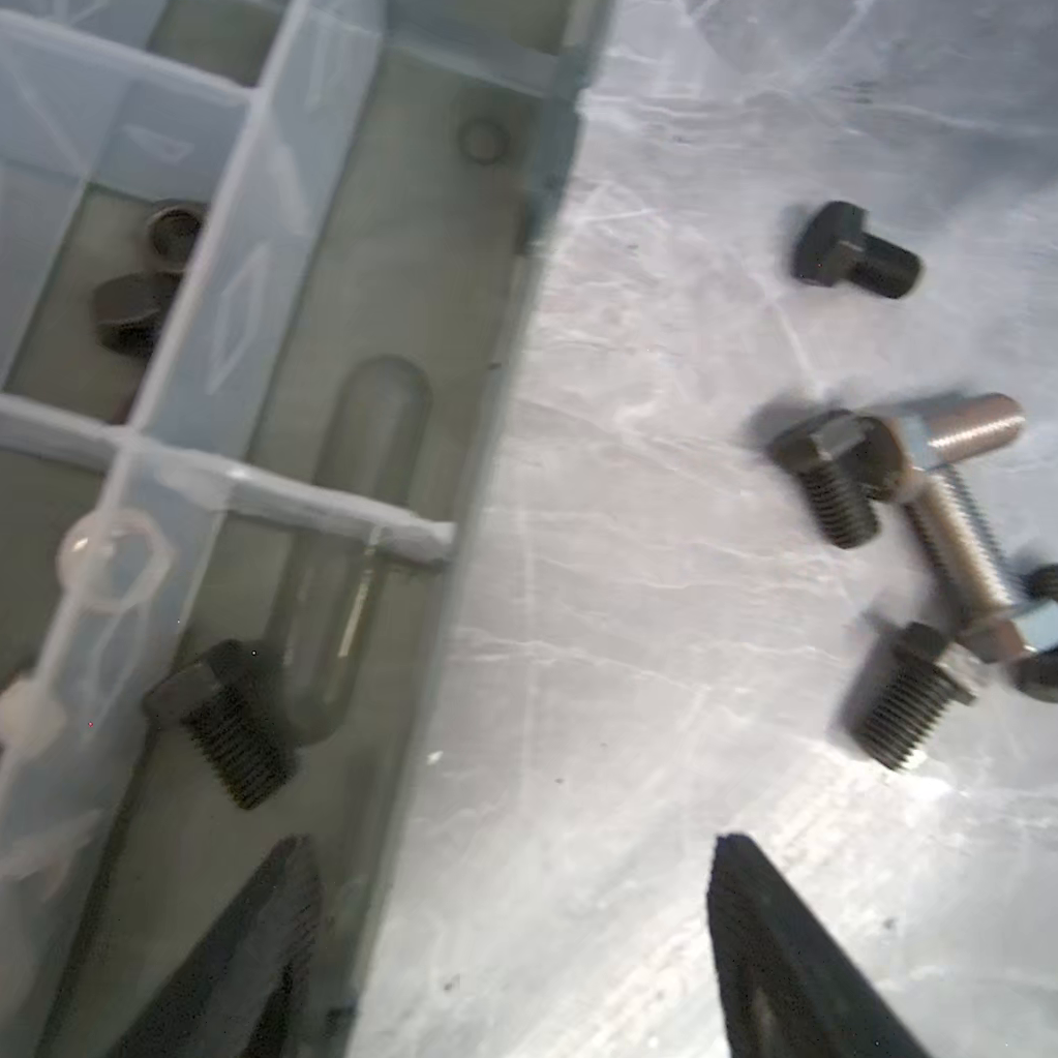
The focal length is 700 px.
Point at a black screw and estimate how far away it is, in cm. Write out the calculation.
Location: (219, 722)
Endpoints: (189, 663), (293, 774)
Span in the image = sqrt((293 - 189)^2 + (774 - 663)^2) = 152 px
Real span: about 3.6 cm
Distance from the camera = focal length * real span / span in the image = 700 * 3.6 / 152 = 16.6 cm
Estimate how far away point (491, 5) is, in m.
0.197
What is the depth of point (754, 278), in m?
0.216
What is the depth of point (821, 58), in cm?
23.6
